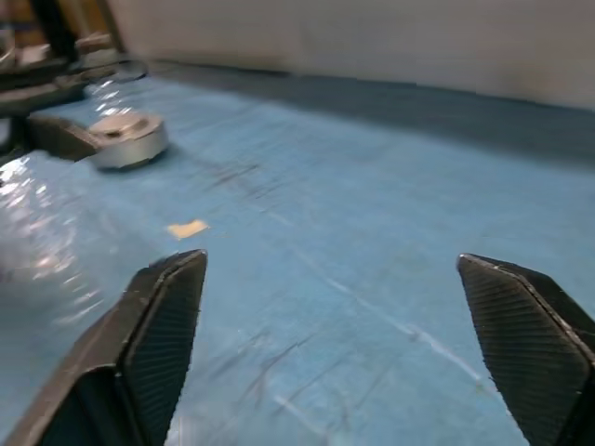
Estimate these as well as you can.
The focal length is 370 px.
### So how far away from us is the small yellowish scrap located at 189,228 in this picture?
12.3in or so.

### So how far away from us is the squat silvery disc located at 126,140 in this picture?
16.4in or so.

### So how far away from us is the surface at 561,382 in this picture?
2.6in or so.

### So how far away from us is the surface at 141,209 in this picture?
13.8in or so.

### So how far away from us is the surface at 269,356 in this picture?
7.8in or so.

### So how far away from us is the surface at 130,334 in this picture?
2.5in or so.

